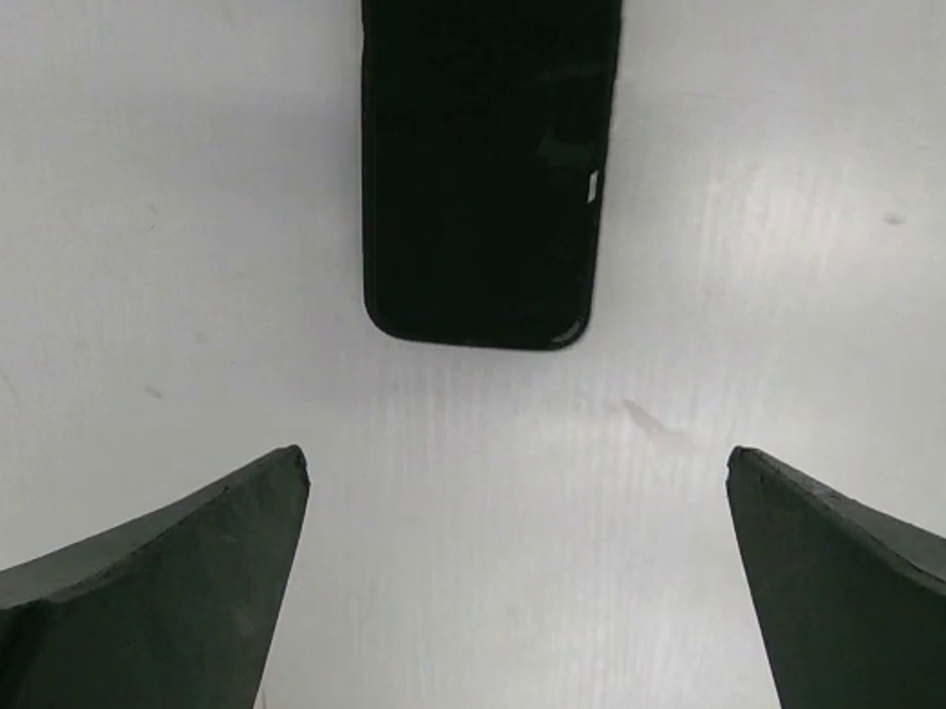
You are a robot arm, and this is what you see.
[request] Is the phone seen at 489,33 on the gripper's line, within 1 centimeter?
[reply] nope
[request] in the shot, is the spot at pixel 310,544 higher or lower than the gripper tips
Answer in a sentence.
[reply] In the shot, the spot at pixel 310,544 appears lower than the gripper tips.
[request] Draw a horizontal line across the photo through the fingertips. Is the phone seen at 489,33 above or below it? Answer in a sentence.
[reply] The phone seen at 489,33 appears above the fingertips in the photo.
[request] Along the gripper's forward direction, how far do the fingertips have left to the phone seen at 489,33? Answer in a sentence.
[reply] Looking down the gripper's axis, the fingertips are behind the phone seen at 489,33 by 0.123 meters.
